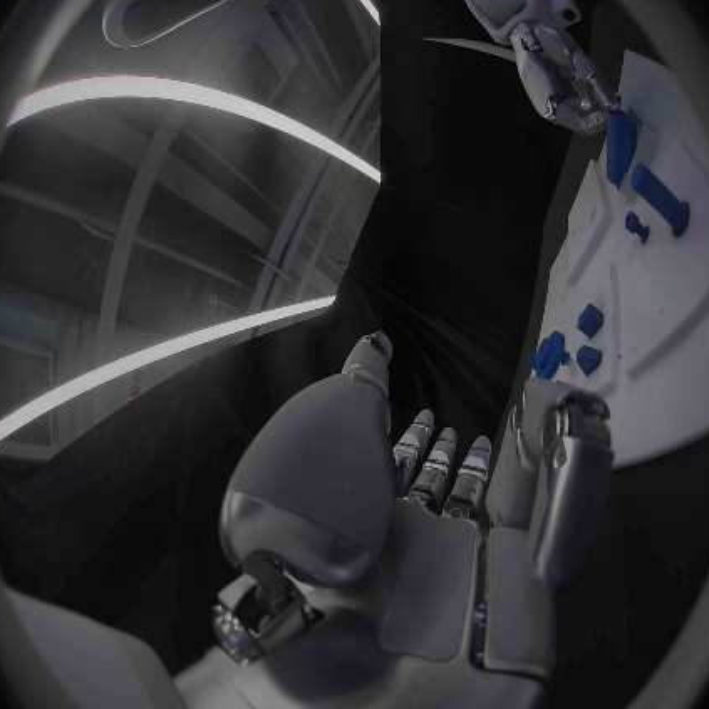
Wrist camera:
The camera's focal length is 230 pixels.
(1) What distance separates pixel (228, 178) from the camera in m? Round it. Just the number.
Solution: 1.8
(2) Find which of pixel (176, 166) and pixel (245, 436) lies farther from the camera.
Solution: pixel (176, 166)
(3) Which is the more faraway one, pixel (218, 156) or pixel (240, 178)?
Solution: pixel (240, 178)
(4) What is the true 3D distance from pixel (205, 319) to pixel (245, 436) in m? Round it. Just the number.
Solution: 2.0
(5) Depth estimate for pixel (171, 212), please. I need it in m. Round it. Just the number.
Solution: 1.5
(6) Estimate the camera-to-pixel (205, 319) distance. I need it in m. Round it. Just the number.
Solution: 2.2
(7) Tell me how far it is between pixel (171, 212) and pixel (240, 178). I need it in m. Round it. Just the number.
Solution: 0.7
